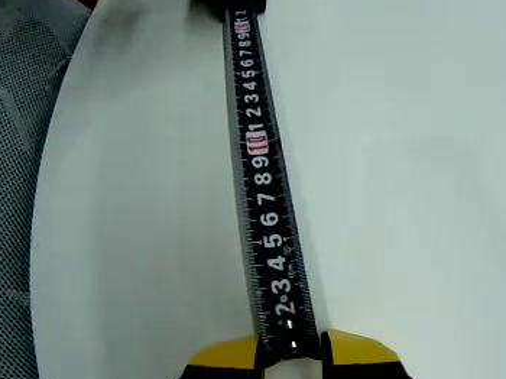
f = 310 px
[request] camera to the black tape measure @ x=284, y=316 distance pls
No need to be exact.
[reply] 12 cm
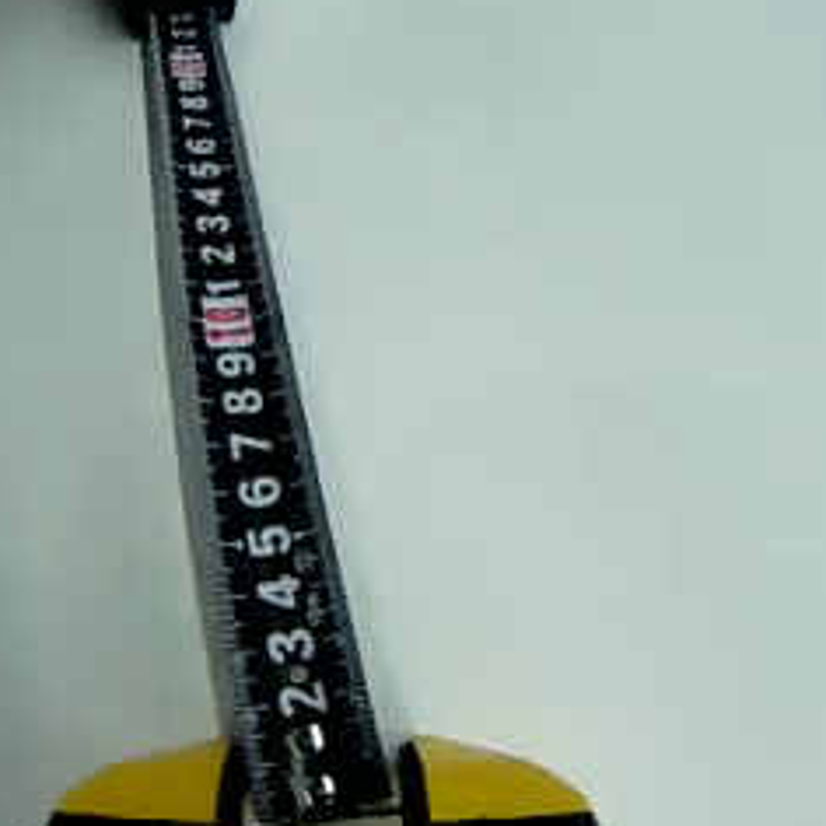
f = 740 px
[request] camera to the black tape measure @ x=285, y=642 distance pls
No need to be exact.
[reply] 13 cm
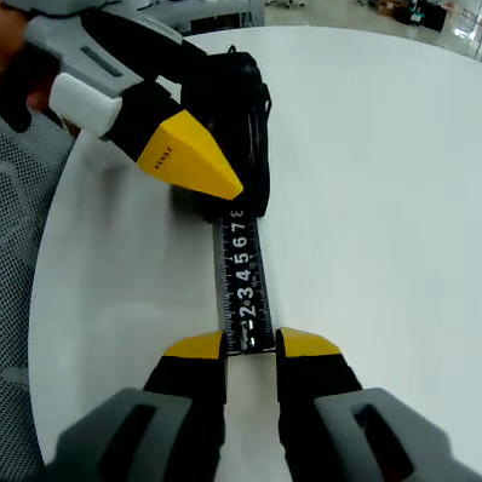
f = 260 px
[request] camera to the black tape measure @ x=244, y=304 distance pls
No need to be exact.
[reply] 12 cm
